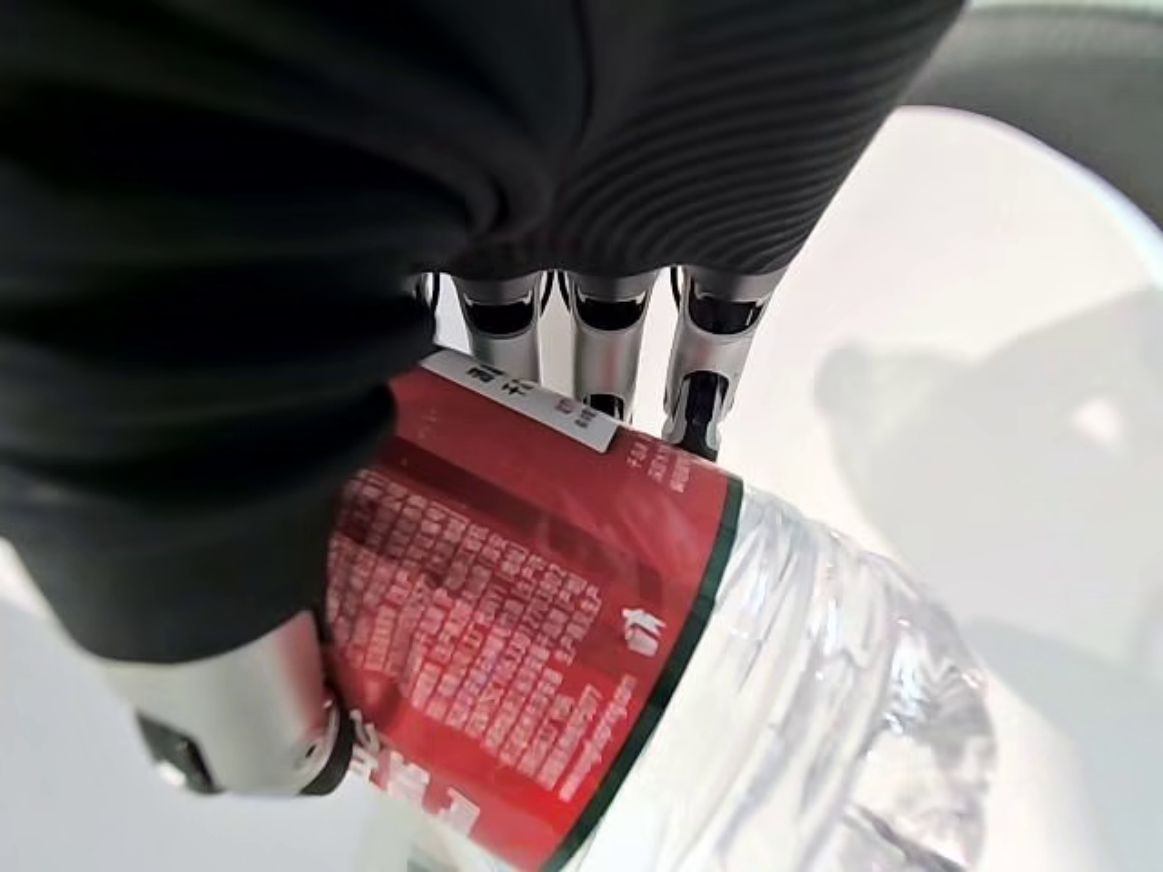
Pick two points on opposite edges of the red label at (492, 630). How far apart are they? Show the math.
Physical span ≈ 6.3 cm
Endpoints: (417, 801), (576, 442)
Span in the image = √((576 − 417)² + (801 − 442)²) = 393 px
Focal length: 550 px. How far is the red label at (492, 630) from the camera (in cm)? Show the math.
Depth = focal length × physical span ÷ span in the image = 550 × 6.3 ÷ 393 = 8.8 cm
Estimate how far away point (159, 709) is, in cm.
7.0
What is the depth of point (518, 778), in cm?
8.2
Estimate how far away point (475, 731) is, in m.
0.083
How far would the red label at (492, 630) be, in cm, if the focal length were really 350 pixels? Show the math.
Depth = focal length × physical span ÷ span in the image = 350 × 6.3 ÷ 393 = 5.6 cm
